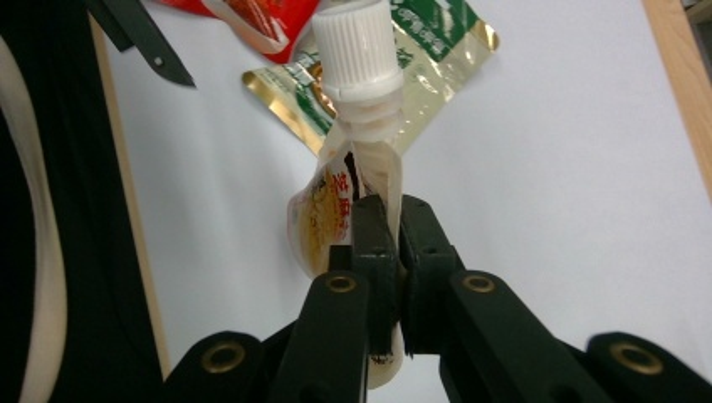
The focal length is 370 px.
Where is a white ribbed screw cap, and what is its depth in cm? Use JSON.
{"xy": [351, 26], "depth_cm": 8.1}
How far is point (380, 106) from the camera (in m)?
0.089
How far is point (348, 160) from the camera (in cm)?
11.7
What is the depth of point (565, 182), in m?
0.322
